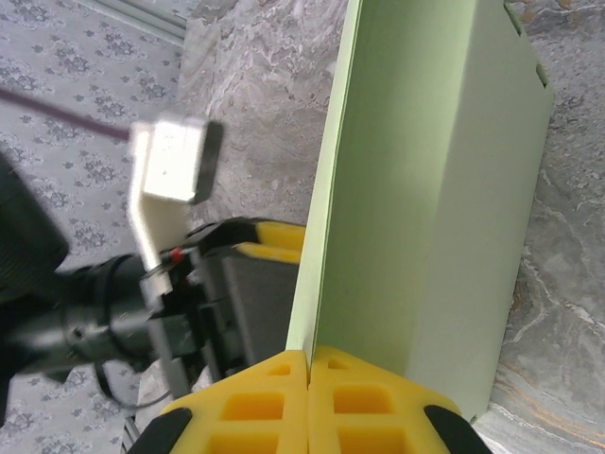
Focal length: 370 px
| depth reading for the spot at x=6, y=163 (centimeters) | 16.7 |
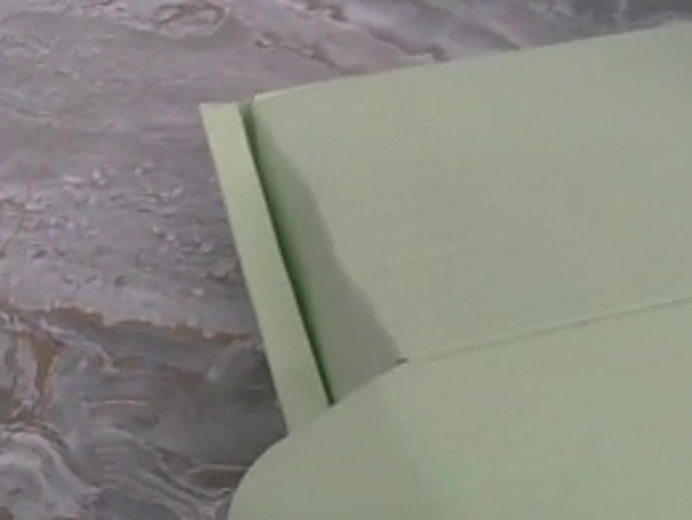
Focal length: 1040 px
| depth reading for the spot at x=149, y=11 (centimeters) | 31.1 |
